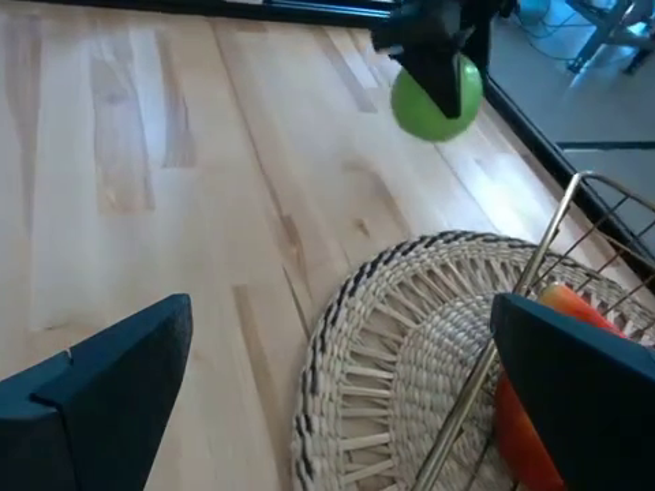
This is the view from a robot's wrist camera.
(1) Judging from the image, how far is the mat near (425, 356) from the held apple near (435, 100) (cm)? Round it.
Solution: 21 centimeters
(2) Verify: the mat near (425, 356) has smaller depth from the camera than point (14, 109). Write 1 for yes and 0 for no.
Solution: 1
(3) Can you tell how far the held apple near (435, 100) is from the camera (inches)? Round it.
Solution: 14 inches
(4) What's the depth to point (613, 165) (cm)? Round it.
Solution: 246 centimeters
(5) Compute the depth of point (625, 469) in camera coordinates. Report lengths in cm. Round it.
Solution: 7 centimeters
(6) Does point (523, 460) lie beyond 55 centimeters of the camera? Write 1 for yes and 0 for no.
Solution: 0
